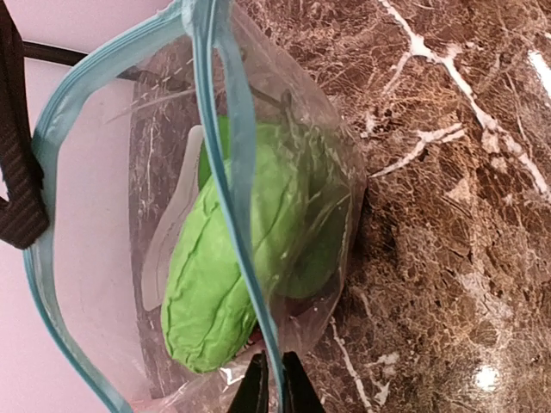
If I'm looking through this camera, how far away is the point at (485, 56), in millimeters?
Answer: ~130 millimeters
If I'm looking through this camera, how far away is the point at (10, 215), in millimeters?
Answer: ~68 millimeters
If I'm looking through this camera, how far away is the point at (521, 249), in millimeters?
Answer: ~117 millimeters
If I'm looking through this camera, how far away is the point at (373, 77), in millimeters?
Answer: ~193 millimeters
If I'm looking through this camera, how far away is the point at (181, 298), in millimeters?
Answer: ~101 millimeters
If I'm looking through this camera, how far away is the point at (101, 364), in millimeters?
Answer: ~481 millimeters
